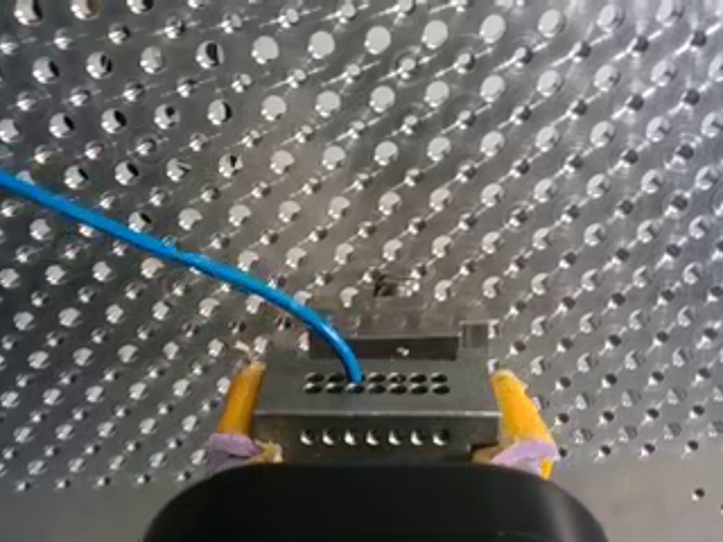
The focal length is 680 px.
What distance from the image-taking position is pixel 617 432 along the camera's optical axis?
322 millimetres

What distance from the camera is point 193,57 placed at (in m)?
0.26

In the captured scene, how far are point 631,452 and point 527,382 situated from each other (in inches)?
2.64

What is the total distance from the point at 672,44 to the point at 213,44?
168 mm

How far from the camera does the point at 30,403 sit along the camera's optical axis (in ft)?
1.05

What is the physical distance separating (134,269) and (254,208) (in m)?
0.06

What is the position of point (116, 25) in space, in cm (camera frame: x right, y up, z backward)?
(-9.0, 9.0, -25.3)

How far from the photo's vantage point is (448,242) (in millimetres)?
284

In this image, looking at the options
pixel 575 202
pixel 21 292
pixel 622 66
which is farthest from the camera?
pixel 21 292

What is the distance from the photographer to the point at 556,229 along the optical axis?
281 millimetres

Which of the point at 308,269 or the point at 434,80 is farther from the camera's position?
the point at 308,269

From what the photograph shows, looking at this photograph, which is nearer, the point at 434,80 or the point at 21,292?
the point at 434,80

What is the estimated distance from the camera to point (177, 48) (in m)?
0.26

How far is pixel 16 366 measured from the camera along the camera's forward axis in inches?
12.29

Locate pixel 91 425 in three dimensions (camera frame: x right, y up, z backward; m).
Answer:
(-0.128, -0.073, -0.323)

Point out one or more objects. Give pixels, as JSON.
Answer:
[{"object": "blue cable", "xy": [114, 231]}, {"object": "grey connector", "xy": [380, 394]}]

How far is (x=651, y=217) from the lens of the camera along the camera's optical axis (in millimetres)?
278

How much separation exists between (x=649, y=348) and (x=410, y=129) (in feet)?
0.48
